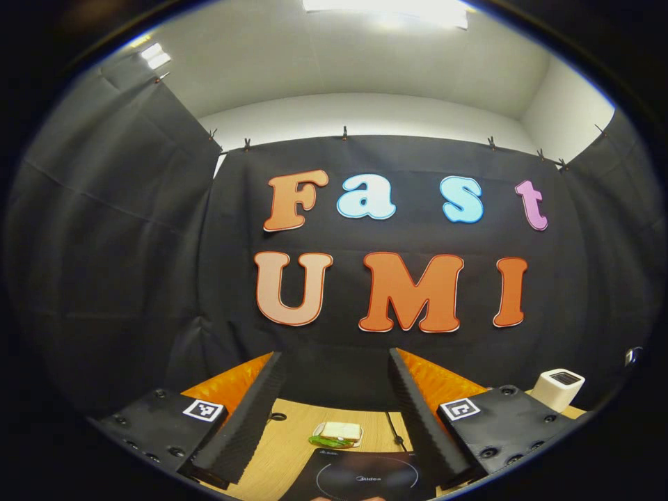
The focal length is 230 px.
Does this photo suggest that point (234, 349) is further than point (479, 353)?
Yes

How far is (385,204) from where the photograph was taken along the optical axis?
2.568 feet

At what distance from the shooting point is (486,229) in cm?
67.1

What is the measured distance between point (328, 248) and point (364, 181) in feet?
1.099

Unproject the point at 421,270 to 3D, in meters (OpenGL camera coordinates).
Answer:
(0.289, -0.074, -0.694)

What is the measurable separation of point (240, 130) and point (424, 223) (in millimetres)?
1949

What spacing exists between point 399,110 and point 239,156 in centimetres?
143.2

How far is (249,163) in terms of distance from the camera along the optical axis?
3.240 ft

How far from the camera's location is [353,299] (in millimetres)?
729

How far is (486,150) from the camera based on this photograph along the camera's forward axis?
0.756m

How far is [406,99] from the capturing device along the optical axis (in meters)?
1.527

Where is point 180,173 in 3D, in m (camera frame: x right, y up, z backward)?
(-0.627, 0.360, -0.701)

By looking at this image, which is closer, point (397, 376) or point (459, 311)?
point (397, 376)

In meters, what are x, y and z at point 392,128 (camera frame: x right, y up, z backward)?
(0.459, 1.070, -1.435)

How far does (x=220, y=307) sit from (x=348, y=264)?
555 mm

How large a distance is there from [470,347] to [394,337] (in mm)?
286

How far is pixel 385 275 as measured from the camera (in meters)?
0.718

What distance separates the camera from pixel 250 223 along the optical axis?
2.929 feet

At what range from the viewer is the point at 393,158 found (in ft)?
2.747

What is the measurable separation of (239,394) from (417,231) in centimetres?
74.8

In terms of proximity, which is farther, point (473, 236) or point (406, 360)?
point (473, 236)

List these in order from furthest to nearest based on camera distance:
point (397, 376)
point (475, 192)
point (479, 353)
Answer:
point (475, 192) → point (479, 353) → point (397, 376)

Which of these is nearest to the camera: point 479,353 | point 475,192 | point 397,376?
point 397,376
